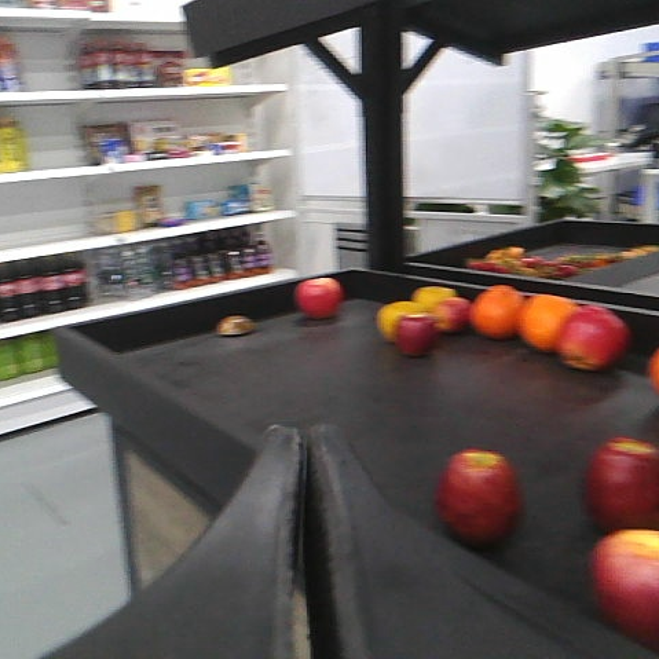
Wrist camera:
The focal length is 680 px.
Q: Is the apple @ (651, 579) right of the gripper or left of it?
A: right
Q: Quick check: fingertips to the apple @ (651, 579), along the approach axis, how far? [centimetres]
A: 25.4
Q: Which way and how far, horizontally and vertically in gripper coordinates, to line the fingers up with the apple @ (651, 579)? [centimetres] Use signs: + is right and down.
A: (23.4, 26.0)
